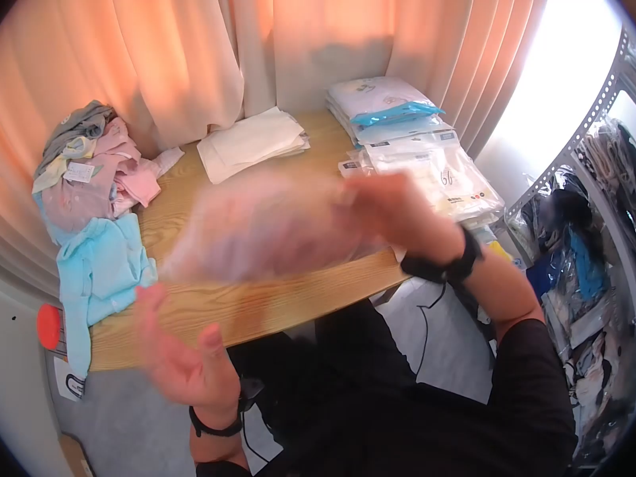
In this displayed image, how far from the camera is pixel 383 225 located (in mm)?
225

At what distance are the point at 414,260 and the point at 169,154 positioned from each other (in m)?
0.716

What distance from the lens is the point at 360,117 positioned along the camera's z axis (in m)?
0.555

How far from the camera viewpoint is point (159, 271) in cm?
44.1

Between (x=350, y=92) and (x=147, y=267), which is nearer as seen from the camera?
(x=147, y=267)

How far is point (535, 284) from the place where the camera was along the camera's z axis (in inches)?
24.49

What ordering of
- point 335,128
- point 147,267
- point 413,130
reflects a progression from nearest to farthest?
point 147,267
point 413,130
point 335,128

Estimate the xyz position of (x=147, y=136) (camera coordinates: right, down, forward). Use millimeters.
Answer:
(-508, -298, 547)

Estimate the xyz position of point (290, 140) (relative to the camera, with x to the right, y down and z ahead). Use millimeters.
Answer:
(-70, -252, 589)

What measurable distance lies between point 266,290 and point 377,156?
39.4 cm

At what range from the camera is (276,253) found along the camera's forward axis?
0.236 meters

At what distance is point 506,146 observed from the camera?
1.152 metres

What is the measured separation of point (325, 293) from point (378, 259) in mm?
134

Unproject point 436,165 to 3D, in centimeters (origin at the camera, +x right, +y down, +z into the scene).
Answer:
(31.1, -18.9, 56.5)

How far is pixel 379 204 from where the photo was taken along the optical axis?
0.215m

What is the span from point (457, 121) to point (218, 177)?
87.4cm

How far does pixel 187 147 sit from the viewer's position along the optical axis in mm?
635

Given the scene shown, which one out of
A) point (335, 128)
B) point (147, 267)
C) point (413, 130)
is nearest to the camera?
point (147, 267)

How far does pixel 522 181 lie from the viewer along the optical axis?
4.288 feet

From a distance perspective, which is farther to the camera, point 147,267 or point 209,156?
point 209,156

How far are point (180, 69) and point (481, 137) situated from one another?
1.223 metres

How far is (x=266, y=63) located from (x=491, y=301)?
27.58 inches
